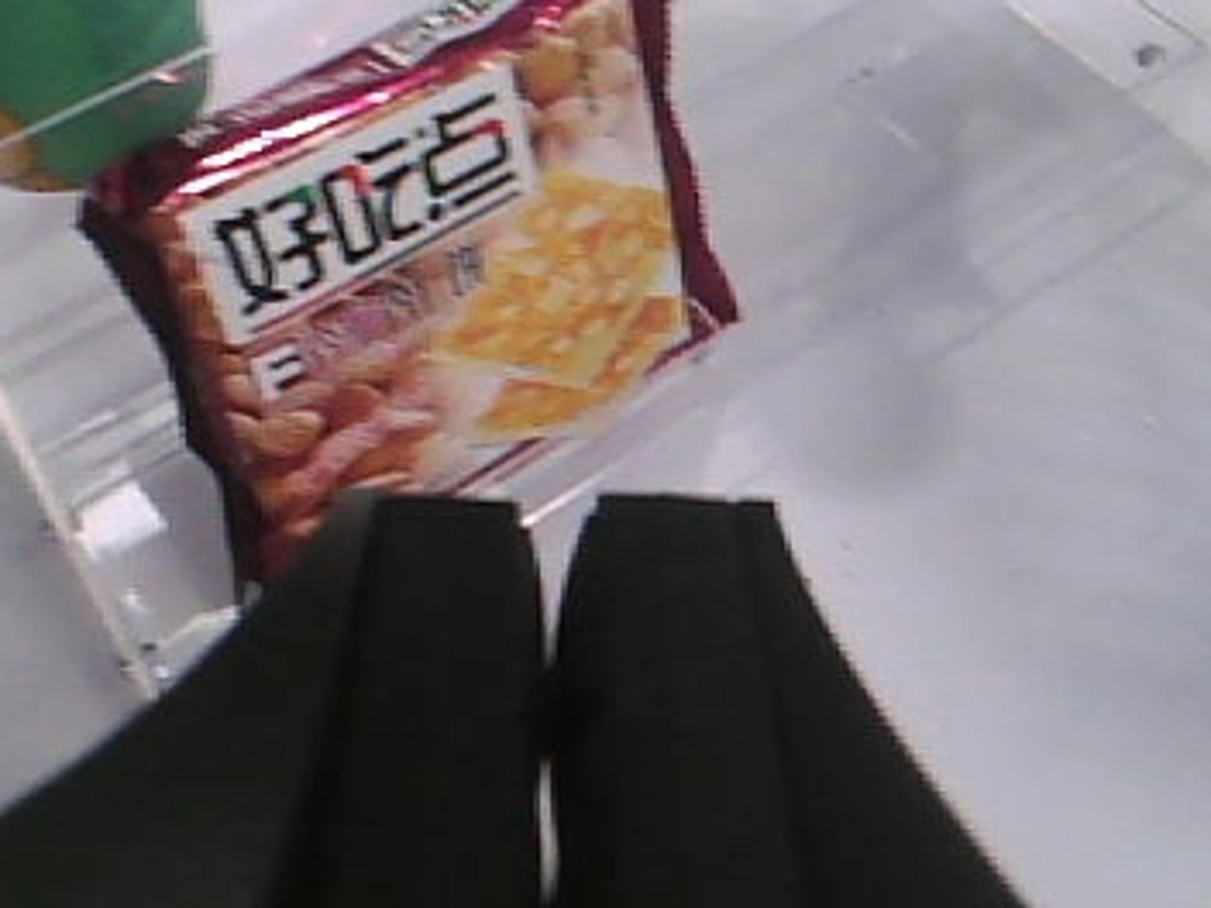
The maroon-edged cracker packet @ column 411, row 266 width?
Around 13.6 centimetres across.
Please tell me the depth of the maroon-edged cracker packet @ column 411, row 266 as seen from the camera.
Roughly 37.7 centimetres.
